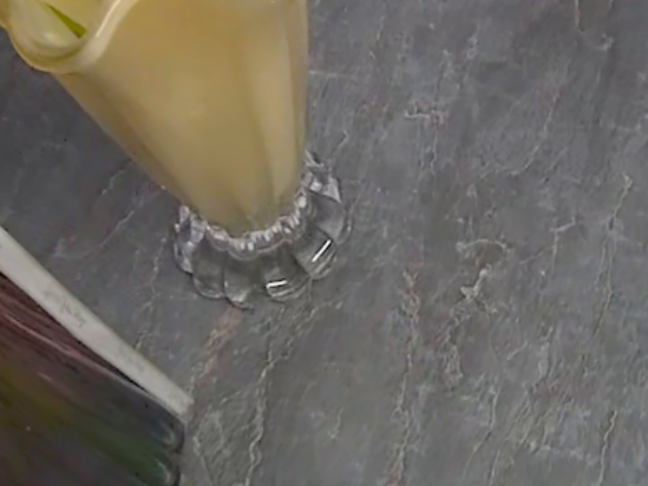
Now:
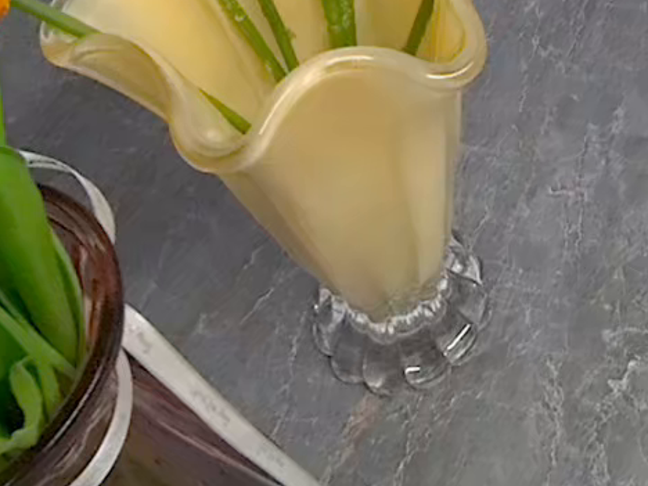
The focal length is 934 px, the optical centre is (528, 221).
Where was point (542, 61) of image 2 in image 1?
out of view
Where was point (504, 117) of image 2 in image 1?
[361, 44]
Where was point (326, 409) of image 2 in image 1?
[188, 324]
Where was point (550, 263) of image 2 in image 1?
[407, 182]
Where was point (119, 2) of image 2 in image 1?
out of view
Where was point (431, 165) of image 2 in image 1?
[275, 75]
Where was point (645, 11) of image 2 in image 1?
out of view
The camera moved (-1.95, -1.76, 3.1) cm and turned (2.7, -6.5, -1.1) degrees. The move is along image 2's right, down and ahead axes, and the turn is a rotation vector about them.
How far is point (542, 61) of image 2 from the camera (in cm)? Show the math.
In image 1: out of view, so can't triangulate
Estimated depth ≈ 56.4 cm
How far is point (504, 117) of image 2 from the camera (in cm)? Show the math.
In image 1: (361, 44)
Lens distortion: small, but non-square pixels can throw off triangulation
Estimated depth ≈ 54.4 cm
